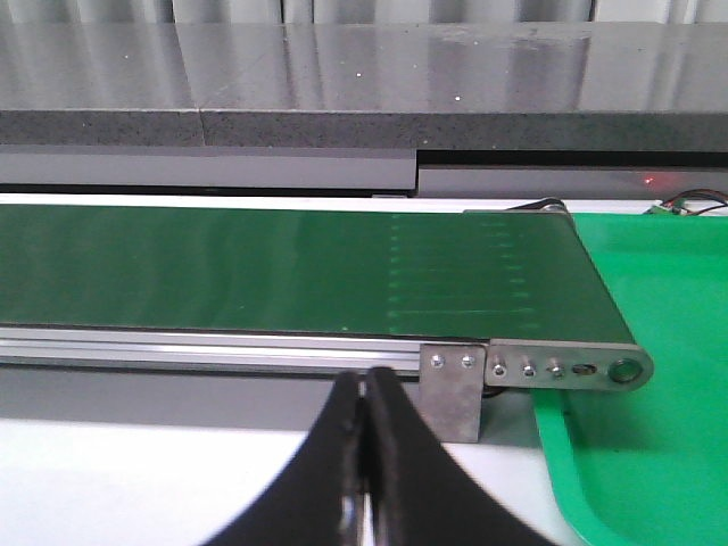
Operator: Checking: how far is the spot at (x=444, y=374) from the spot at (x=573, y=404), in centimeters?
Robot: 9.4 cm
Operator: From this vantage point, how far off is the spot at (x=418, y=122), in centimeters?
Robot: 55.6 cm
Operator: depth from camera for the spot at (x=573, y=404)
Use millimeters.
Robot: 333 mm
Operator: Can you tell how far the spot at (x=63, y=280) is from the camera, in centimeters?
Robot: 35.0 cm
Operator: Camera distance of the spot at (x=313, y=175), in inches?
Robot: 23.9 in
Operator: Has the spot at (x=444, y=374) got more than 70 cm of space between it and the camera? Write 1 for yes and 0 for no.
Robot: 0
